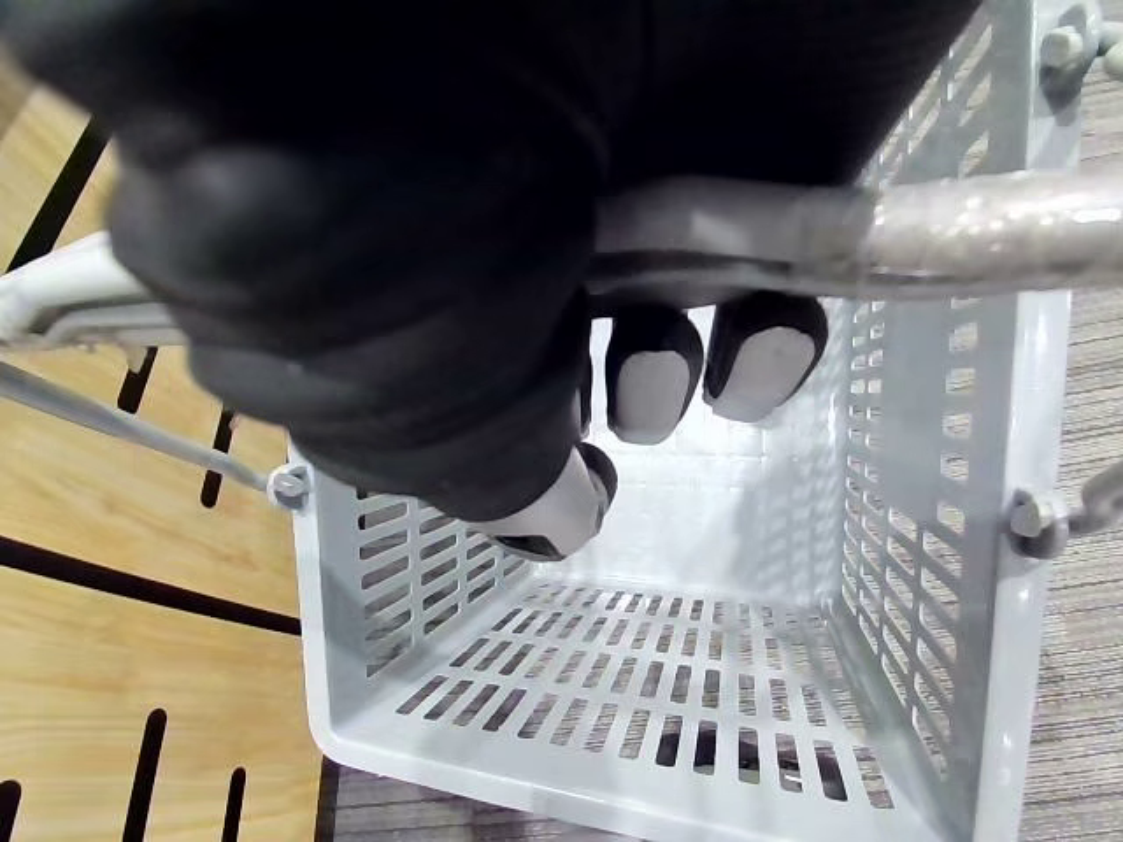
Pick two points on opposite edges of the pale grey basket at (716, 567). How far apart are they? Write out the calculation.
Actual size ≈ 29.7 cm
Edges: (299, 567), (1044, 567)
Size in pixels = 1044 - 299 = 745 px
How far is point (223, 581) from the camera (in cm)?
51.0
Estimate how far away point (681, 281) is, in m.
0.07
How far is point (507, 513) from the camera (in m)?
0.09
